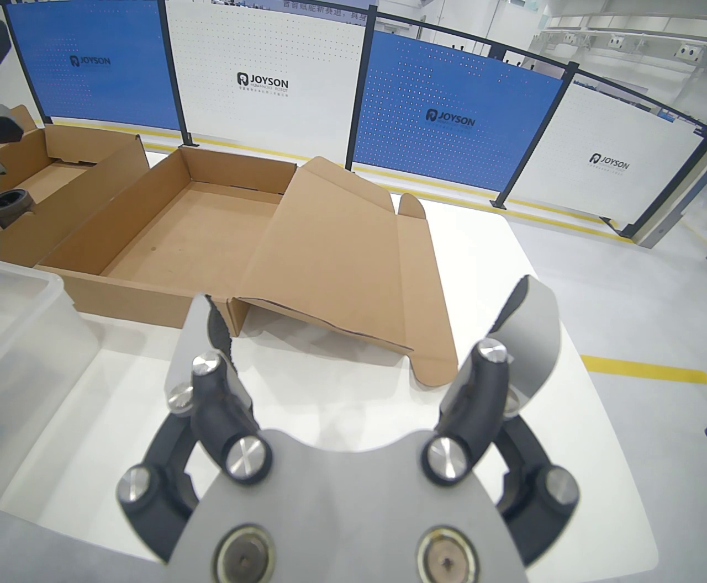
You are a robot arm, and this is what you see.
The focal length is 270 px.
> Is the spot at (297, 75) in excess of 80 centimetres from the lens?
Yes
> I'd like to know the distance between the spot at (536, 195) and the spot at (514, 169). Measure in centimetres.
Approximately 35.2 centimetres
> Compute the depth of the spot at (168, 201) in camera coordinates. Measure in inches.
Approximately 17.4 inches
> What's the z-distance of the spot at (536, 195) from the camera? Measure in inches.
Approximately 94.1 inches
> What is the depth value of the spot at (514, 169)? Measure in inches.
Approximately 89.4 inches
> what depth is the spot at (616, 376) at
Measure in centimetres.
Approximately 129.7 centimetres
